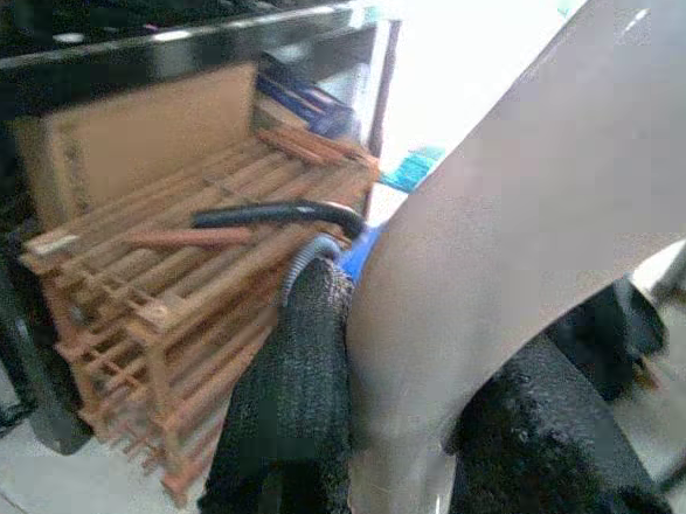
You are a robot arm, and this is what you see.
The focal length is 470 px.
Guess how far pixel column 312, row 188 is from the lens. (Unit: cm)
Its depth is about 86.4 cm.
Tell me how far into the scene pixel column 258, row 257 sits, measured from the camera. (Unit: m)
The depth is 0.687 m.
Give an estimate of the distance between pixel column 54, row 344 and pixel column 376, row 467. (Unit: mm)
823 mm
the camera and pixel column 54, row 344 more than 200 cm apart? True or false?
False.
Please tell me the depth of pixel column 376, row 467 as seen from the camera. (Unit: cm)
Roughly 7.7 cm from the viewpoint.
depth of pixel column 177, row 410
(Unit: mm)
It's 684 mm away.
